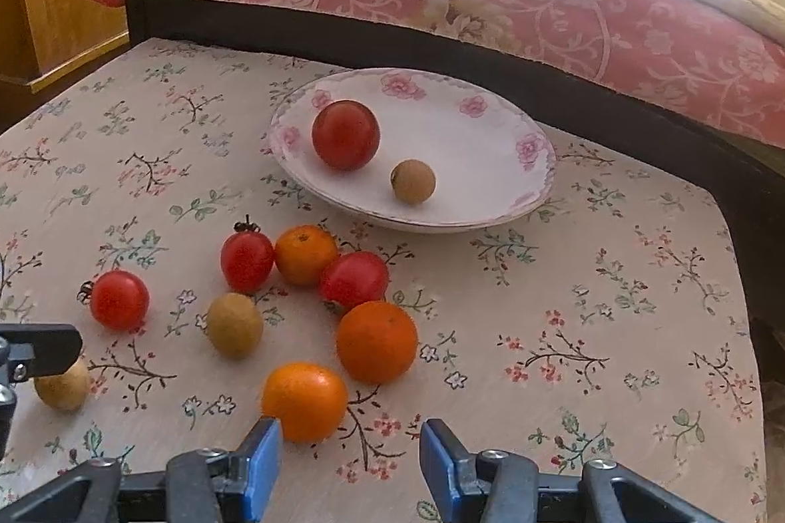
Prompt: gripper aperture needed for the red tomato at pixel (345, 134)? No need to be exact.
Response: I'd estimate 4 cm.

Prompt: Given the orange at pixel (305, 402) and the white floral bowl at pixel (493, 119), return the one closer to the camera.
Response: The closer one is the orange.

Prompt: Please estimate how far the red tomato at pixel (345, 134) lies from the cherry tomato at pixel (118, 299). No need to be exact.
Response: It comes to 16 cm.

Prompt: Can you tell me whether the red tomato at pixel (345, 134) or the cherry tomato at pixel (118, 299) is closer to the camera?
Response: That would be the cherry tomato.

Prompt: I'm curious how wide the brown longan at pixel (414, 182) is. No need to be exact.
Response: Something like 3 cm.

